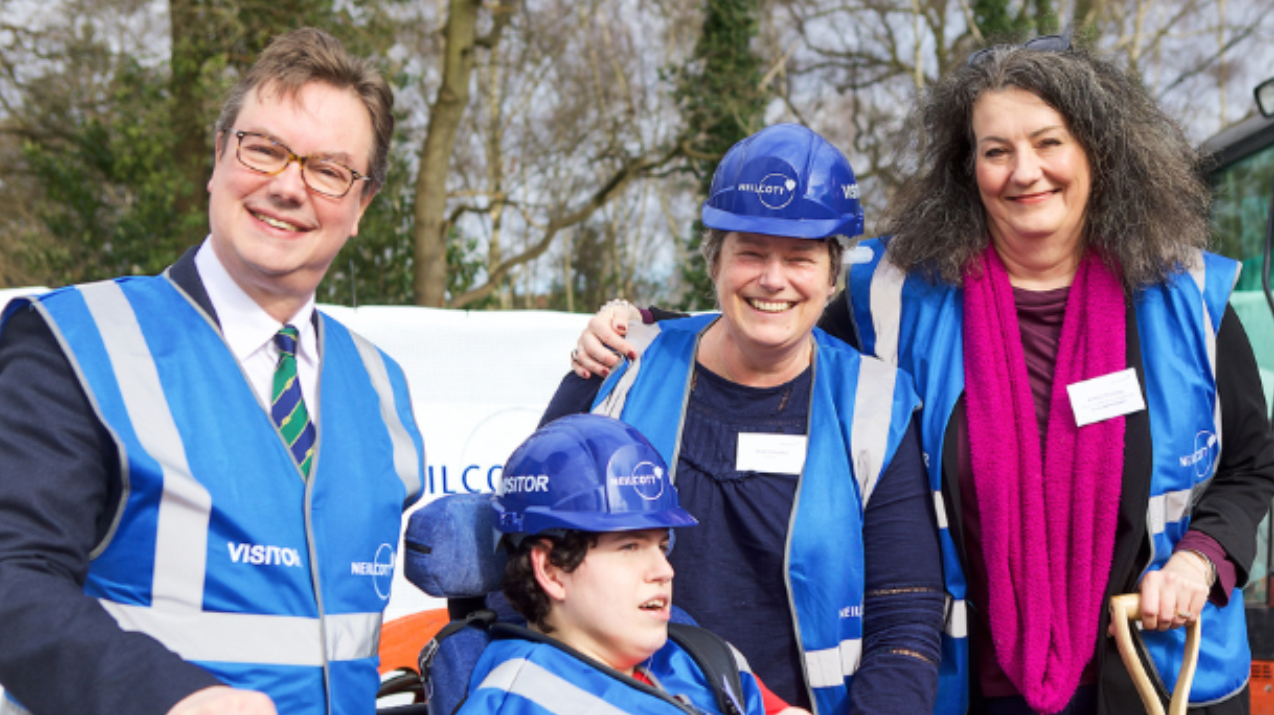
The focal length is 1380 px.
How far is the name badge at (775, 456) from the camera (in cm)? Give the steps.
Edge pixels: (736, 450), (806, 455)
Real span ≈ 13.1 cm
Span in pixels = √((806 − 736)² + (455 − 450)²) = 70 px
Distance from the camera = focal length × real span ÷ span in pixels = 1380 × 13.1 ÷ 70 = 258.3 cm
